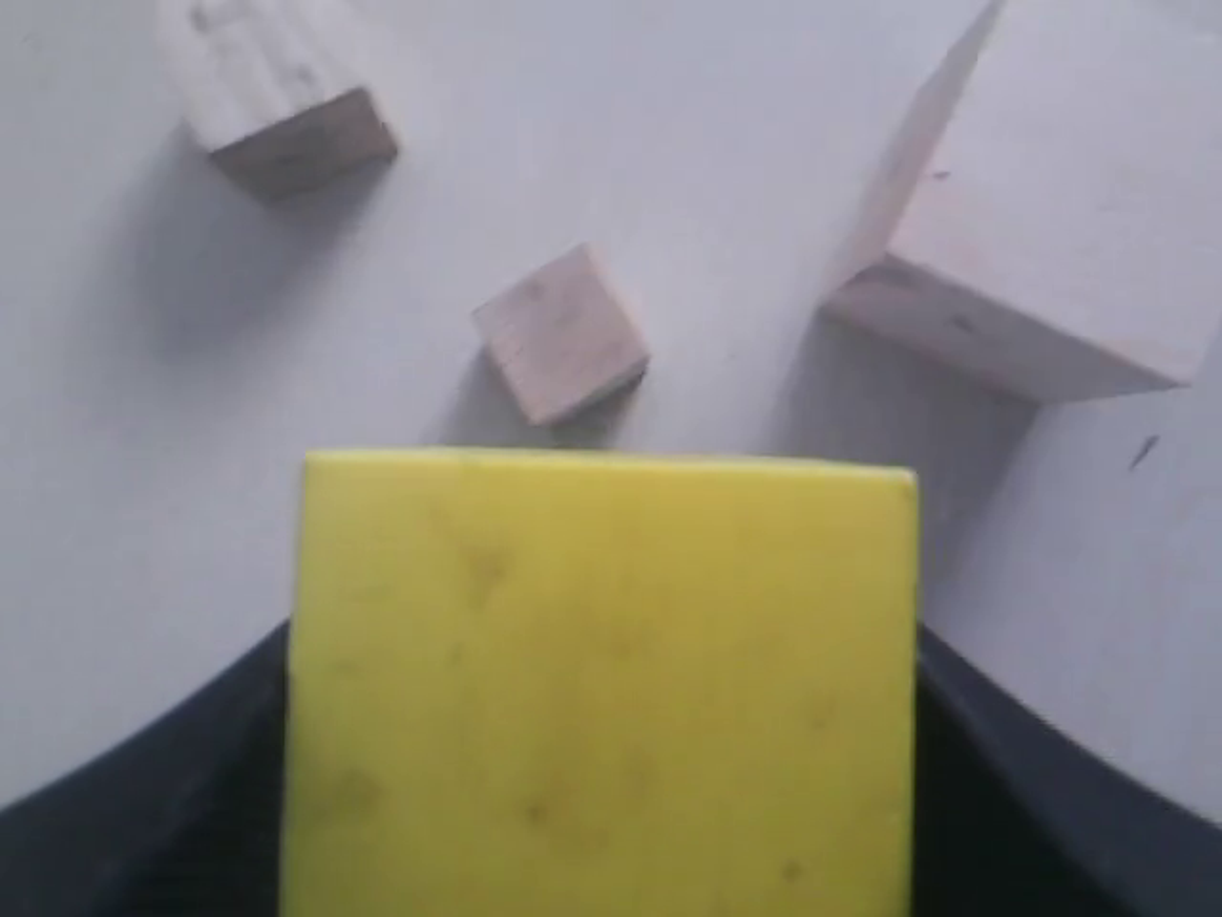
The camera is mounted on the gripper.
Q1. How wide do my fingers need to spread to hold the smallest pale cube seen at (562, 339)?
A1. About 39 millimeters

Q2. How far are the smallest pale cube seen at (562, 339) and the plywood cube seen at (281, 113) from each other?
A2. About 99 millimeters

